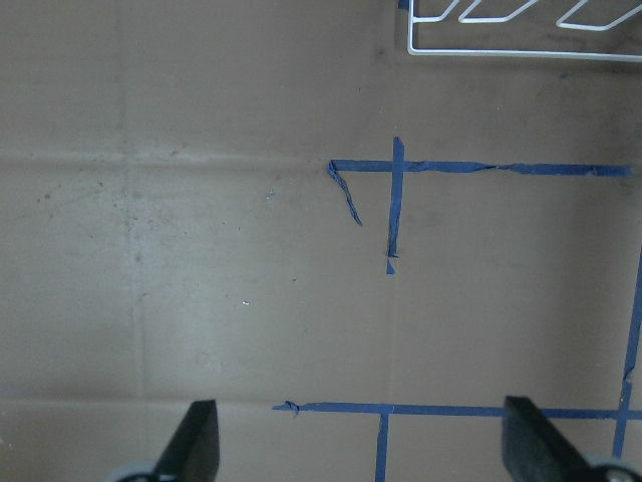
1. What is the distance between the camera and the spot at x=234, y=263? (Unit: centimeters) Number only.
45.0
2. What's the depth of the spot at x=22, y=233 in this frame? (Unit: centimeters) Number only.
44.8
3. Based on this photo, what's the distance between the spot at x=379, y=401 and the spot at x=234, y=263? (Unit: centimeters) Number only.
20.1
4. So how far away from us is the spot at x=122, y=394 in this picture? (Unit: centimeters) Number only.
47.4
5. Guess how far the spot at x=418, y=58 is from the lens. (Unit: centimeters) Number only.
41.5
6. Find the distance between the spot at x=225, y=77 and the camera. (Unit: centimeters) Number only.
42.1
